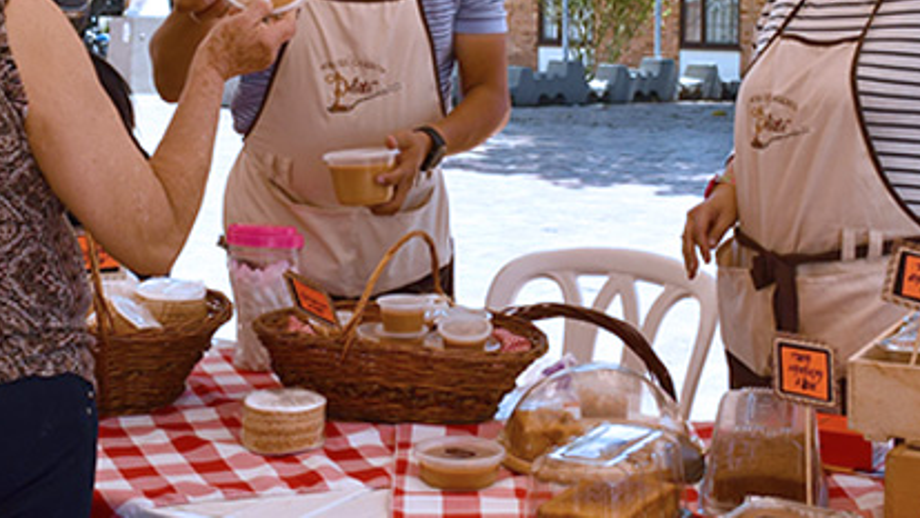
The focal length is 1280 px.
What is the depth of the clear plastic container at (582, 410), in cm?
170.0
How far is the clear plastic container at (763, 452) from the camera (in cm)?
155.2
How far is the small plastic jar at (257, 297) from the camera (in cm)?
220.5
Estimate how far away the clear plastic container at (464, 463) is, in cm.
168.2
